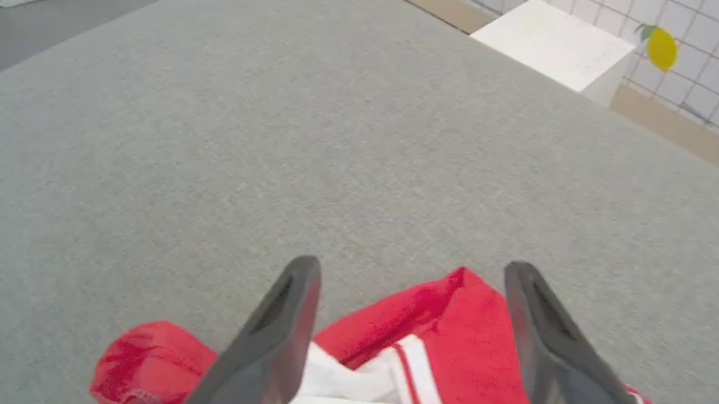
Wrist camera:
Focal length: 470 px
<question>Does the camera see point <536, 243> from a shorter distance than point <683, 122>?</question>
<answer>yes</answer>
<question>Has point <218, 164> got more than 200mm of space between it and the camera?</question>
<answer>yes</answer>
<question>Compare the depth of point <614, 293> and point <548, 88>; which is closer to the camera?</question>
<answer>Point <614, 293> is closer to the camera.</answer>
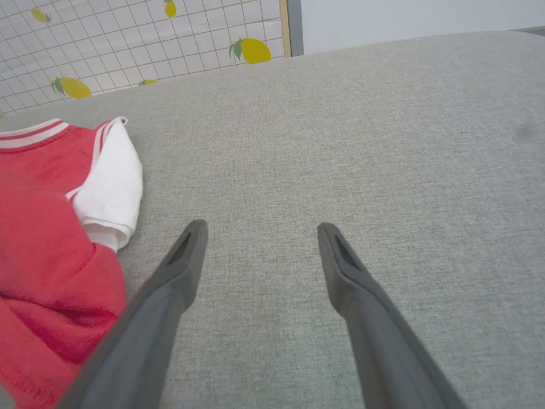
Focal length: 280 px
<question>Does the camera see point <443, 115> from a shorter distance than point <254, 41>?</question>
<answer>yes</answer>
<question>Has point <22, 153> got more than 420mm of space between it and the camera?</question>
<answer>no</answer>
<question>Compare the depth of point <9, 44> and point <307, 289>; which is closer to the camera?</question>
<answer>Point <307, 289> is closer to the camera.</answer>
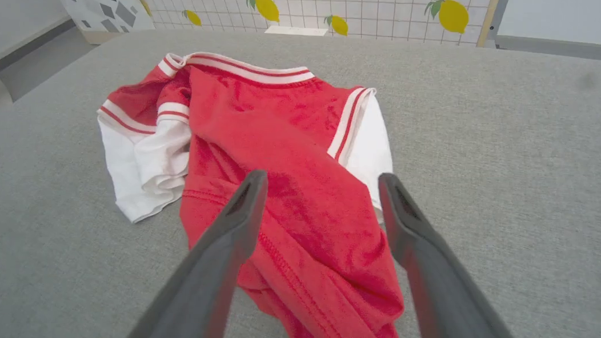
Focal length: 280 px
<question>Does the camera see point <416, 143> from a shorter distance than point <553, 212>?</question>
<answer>no</answer>
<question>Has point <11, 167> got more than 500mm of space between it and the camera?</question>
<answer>no</answer>
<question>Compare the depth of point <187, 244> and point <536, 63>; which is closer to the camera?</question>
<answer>Point <187, 244> is closer to the camera.</answer>
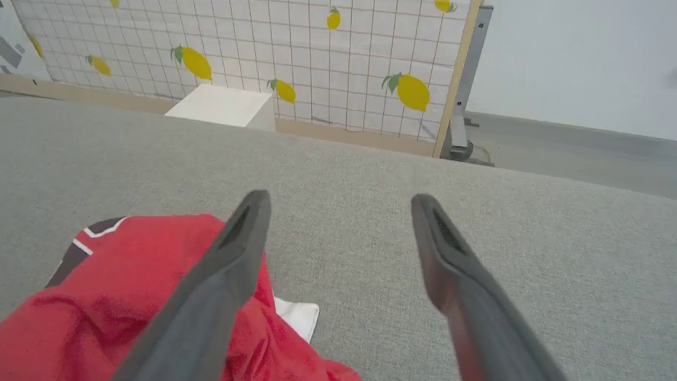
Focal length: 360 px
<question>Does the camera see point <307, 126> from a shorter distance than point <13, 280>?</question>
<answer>no</answer>
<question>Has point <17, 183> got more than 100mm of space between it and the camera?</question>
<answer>yes</answer>
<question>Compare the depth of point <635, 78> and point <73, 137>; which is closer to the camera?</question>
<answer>Point <73, 137> is closer to the camera.</answer>
